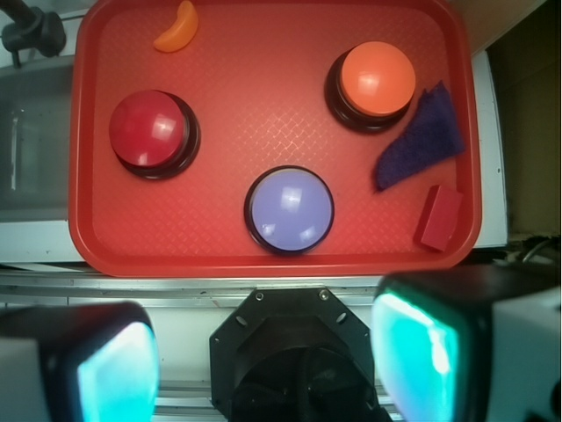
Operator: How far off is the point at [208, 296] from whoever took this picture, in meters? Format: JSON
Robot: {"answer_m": 0.294}
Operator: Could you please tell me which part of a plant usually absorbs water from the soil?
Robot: The roots.
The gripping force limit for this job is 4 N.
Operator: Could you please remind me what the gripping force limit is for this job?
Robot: The gripping force limit is 4 N.
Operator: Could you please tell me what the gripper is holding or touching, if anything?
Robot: Nothing at the moment.
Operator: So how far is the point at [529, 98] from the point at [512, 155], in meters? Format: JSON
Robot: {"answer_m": 0.064}
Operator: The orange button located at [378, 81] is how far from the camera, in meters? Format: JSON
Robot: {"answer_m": 0.264}
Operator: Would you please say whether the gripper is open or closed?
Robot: The gripper is open.
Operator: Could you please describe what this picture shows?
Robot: A red tray holds three round push buttons in red, orange and purple, along with a small orange curved object, a dark purple cloth and a red block, with parts of a gripper in the foreground.
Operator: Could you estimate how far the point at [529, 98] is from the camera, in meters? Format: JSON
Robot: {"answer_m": 0.285}
